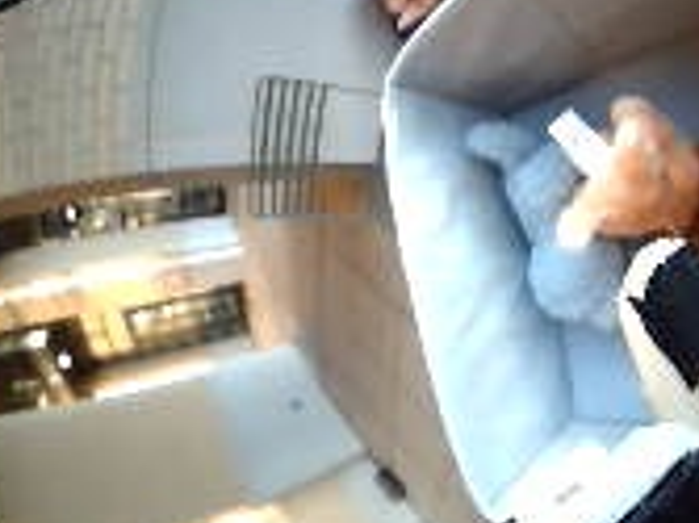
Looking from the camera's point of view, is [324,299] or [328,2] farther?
[324,299]

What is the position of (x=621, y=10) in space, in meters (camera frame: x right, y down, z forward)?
(0.150, -0.158, 0.109)

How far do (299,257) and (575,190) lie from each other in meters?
3.430

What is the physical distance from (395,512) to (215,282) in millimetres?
4474

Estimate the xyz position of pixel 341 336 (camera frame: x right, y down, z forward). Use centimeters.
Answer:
(-9.3, 66.9, 292.4)

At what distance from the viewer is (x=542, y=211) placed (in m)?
0.196

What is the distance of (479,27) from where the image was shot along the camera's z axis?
0.513 ft

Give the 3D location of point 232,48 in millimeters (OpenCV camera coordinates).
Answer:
(-467, -716, 1010)

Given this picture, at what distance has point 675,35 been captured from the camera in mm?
108

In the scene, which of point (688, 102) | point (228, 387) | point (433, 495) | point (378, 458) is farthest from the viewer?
point (228, 387)

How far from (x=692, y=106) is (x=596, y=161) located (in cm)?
11.4

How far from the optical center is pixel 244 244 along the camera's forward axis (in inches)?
237.60

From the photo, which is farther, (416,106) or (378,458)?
(378,458)

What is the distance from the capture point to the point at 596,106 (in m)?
0.190

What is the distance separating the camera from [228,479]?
2972 millimetres

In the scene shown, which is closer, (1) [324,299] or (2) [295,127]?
(2) [295,127]

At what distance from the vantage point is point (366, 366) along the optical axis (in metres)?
2.604

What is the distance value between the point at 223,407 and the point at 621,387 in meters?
4.240

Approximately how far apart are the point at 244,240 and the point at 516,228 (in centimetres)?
610.7

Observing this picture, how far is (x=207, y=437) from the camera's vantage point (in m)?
3.373

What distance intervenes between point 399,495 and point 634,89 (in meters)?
3.427

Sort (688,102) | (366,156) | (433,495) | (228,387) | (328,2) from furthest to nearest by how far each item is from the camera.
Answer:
(228,387)
(433,495)
(366,156)
(328,2)
(688,102)

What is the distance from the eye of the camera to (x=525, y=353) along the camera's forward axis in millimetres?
233
